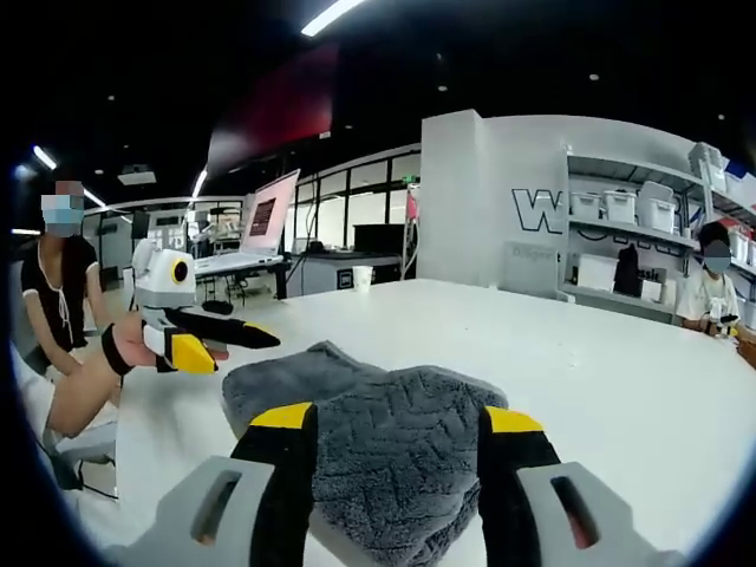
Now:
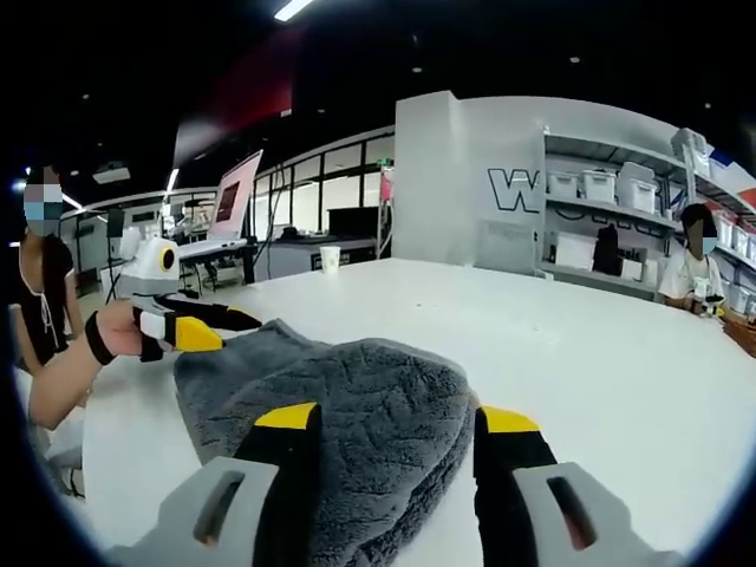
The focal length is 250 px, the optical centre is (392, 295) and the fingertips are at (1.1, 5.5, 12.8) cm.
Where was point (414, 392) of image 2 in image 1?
[465, 413]
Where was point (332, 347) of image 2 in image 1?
[390, 372]
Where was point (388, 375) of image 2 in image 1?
[444, 398]
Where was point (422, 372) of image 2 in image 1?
[472, 396]
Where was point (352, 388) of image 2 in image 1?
[412, 409]
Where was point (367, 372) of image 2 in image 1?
[426, 396]
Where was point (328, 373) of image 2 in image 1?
[391, 396]
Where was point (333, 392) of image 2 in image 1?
[397, 413]
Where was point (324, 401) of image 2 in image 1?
[388, 420]
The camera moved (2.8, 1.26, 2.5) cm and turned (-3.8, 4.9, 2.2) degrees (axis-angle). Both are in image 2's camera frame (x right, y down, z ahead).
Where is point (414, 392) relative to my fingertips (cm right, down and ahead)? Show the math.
Same point in image 1: (465, 413)
Lens distortion: too large to triangulate
Estimated depth ~ 14.0 cm
Right of the camera ~ 1.3 cm
Down from the camera ~ 5.7 cm
From the fingertips = (right, down, depth) - fingertips = (1.3, 5.7, 14.0) - (1.1, 5.5, 12.8) = (0.2, 0.2, 1.2) cm
Between the fingers? maybe
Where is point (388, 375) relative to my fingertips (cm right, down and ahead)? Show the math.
Same point in image 1: (444, 398)
Lens distortion: too large to triangulate
Estimated depth ~ 15.1 cm
Right of the camera ~ -0.3 cm
Down from the camera ~ 5.0 cm
From the fingertips = (right, down, depth) - fingertips = (-0.3, 5.0, 15.1) - (1.1, 5.5, 12.8) = (-1.4, -0.5, 2.3) cm
Between the fingers? no
